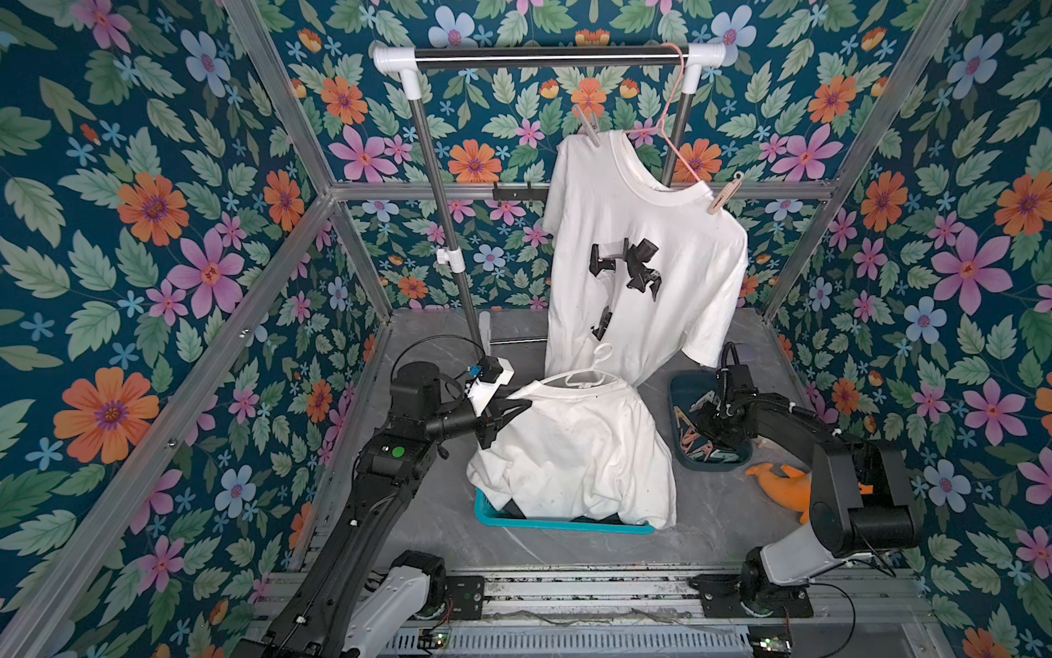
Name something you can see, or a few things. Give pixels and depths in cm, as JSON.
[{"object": "plain white t-shirt", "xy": [585, 444], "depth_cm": 75.5}, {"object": "white printed t-shirt", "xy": [644, 267], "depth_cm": 76.8}, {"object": "beige right clothespin", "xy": [729, 193], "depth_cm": 59.1}, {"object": "white steel clothes rack", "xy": [411, 62], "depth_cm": 52.6}, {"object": "teal laundry basket", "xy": [509, 518], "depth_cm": 80.7}, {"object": "aluminium base rail", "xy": [585, 611], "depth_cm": 74.1}]
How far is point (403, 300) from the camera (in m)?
1.24
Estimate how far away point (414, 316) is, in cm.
123.9
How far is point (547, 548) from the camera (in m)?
0.81
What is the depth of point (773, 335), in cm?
122.7
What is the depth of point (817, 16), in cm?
70.7
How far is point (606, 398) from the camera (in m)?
0.77
